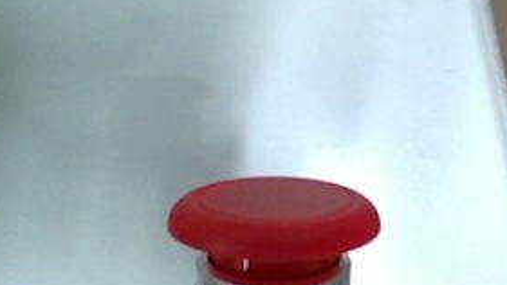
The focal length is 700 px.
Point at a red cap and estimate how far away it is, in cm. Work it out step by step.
Pixel: (271, 231)
Edges: (172, 232), (376, 232)
Apparent size = 376 - 172 = 204 px
Actual size: about 3.8 cm
Depth = focal length * actual size / apparent size = 700 * 3.8 / 204 = 13.0 cm
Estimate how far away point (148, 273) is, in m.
0.26
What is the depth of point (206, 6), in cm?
25.0
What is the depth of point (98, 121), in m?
0.25
